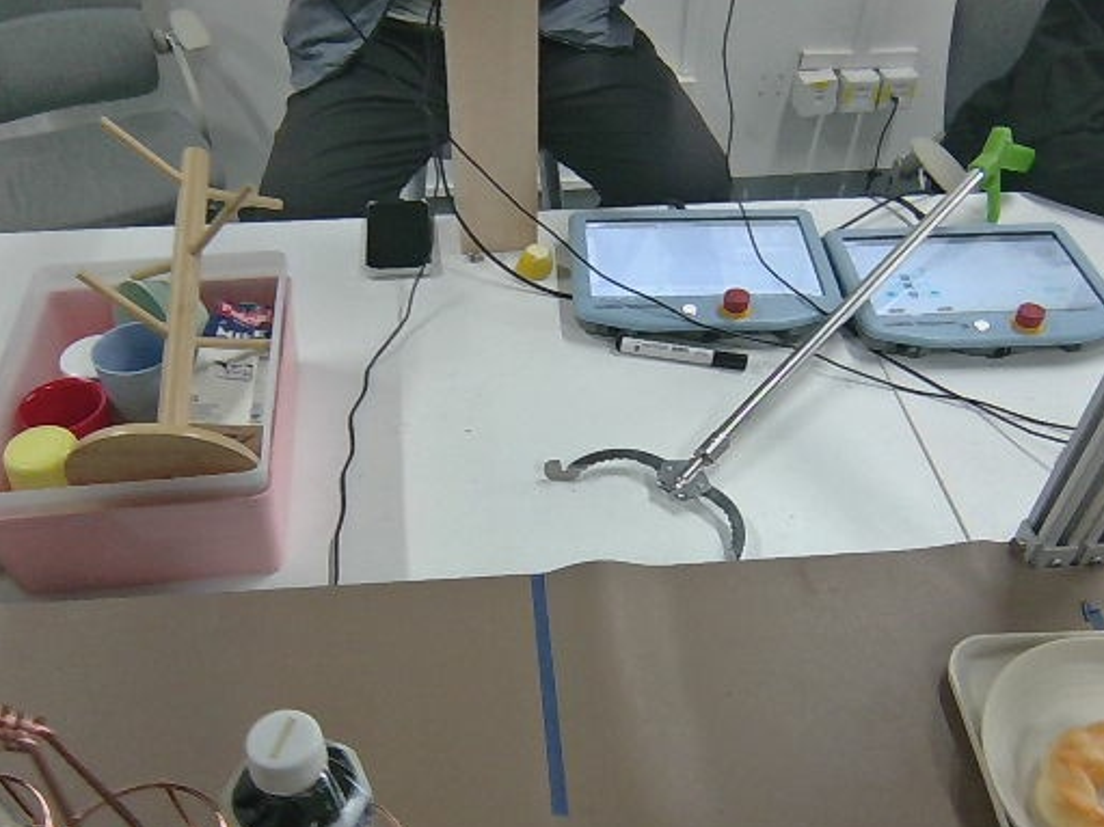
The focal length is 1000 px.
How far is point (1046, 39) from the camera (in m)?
1.33
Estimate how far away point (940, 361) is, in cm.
108.8
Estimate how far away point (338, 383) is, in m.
1.05
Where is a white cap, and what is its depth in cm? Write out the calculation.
Location: (284, 748)
Edges: (280, 710), (291, 794)
Apparent size = sqrt((291 - 280)^2 + (794 - 710)^2) = 85 px
Physical size ≈ 3.4 cm
Distance from the camera = focal length * physical size / apparent size = 1000 * 3.4 / 85 = 40.0 cm
